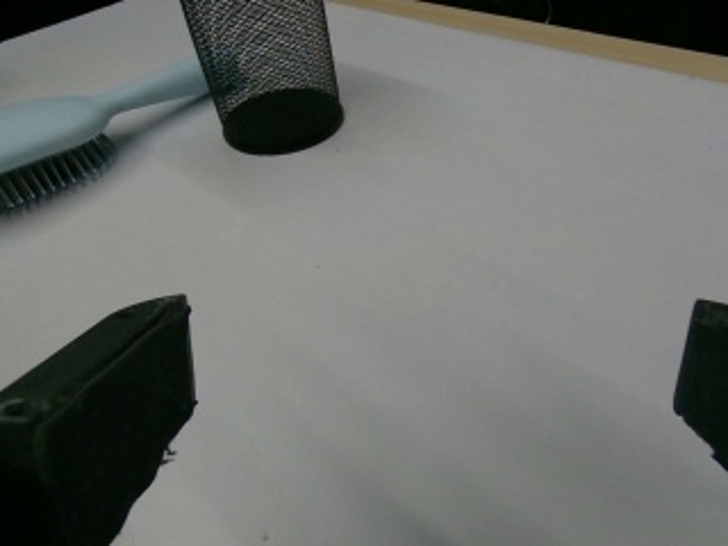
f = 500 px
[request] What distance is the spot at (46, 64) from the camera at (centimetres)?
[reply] It's about 48.2 centimetres away.
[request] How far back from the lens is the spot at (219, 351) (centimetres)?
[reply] It's 21.1 centimetres away.
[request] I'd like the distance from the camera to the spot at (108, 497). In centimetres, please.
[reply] 6.7 centimetres.
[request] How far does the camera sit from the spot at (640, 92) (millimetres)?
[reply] Around 320 millimetres.
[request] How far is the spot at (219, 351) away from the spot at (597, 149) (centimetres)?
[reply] It comes to 23.2 centimetres.
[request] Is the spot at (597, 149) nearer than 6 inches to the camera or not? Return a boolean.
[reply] False
